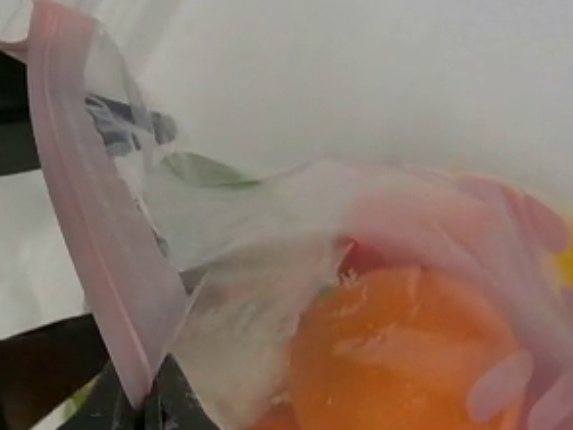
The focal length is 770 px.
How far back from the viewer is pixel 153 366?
0.419 ft

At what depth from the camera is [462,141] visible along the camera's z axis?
1.428 feet

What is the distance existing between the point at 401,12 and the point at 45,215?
23.6 centimetres

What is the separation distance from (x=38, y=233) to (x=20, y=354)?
304 millimetres

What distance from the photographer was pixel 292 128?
0.444m

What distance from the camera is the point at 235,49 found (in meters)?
0.455

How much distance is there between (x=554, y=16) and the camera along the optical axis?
0.444 m

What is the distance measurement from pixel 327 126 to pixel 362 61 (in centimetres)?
4.2

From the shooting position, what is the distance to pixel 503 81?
43.9 cm

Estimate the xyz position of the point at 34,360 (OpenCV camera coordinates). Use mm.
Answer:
(-55, 32, 160)

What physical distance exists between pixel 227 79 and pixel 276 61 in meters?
0.030

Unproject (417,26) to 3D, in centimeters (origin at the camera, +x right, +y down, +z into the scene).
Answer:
(7.1, -10.4, 44.9)

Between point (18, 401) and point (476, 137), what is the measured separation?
334mm

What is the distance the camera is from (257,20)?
45.7 centimetres

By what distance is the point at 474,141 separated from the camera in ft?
1.426

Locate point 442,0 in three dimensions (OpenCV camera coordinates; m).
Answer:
(0.085, -0.118, 0.450)

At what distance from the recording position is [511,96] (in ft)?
1.436
